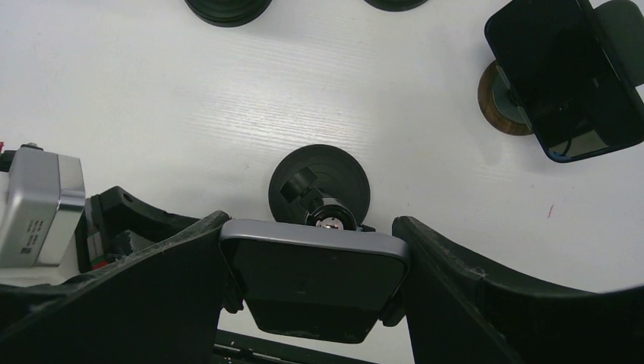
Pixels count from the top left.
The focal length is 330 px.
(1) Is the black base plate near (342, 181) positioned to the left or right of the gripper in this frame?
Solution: Right
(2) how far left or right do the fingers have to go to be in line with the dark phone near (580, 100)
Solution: Right: 21.8 centimeters
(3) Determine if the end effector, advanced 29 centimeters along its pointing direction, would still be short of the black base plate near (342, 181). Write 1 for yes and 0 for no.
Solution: 0
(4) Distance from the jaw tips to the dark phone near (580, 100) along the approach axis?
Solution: 14.1 centimeters
